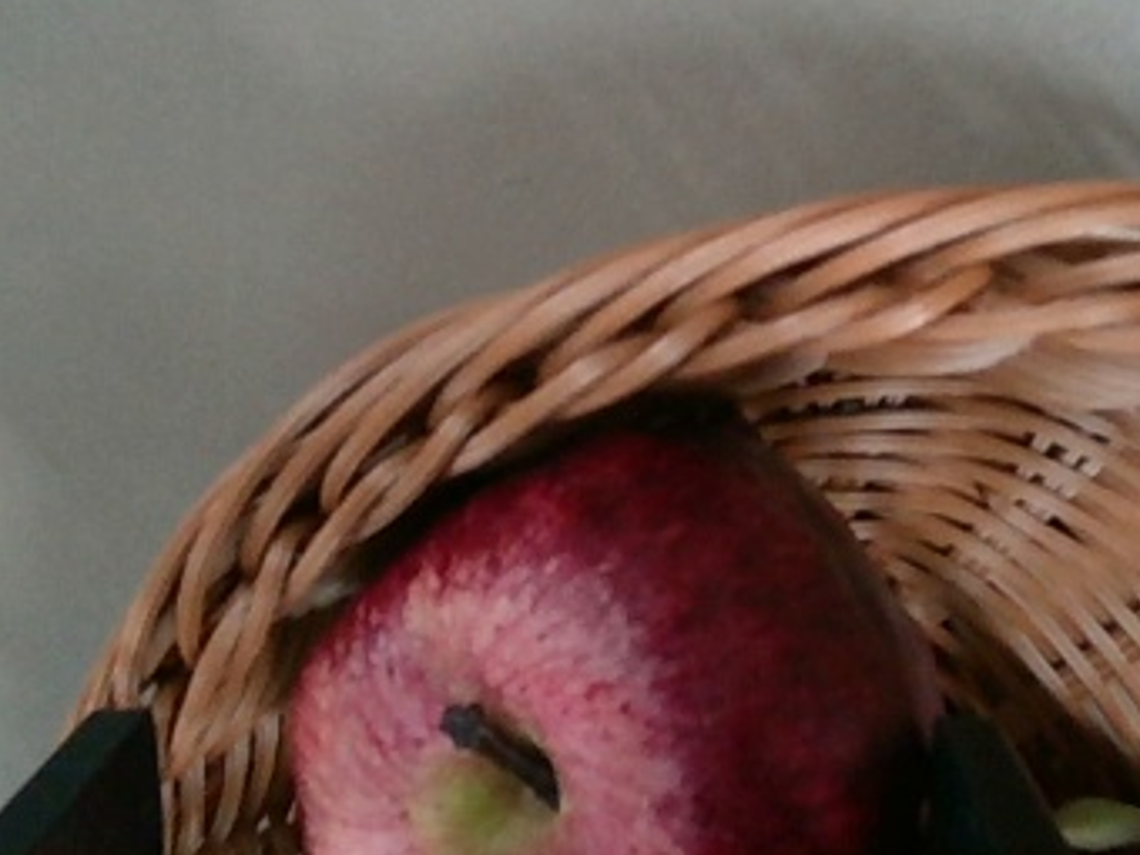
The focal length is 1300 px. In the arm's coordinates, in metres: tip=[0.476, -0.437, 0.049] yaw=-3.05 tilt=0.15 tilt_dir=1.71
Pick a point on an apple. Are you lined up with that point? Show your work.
Apple: pixel (608, 729)
Where the gripper would land: (542, 790)
Error right in the image ~ 0.009 m
Error up in the image ~ 0.027 m
Image right, in the arm's axes = (cos(yaw), sin(yaw)) = (cos(-3.05), sin(-3.05)) = (-0.996, -0.091)
Image up, in the arm's axes = (-sin(yaw), cos(yaw)) = (0.091, -0.996)
Move = error right * image right + error up * image up = 0.009 * (-0.996, -0.091) + 0.027 * (0.091, -0.996) = (-0.007, -0.028) m
Target = tip + move = (0.476, -0.437) + (-0.007, -0.028) = (0.469, -0.465) m
Distance to move = sqrt((-0.007)**2 + (-0.028)**2) = 0.029 m
Lined up (within 0.02 m)? 0.029 >= 0.02, so no
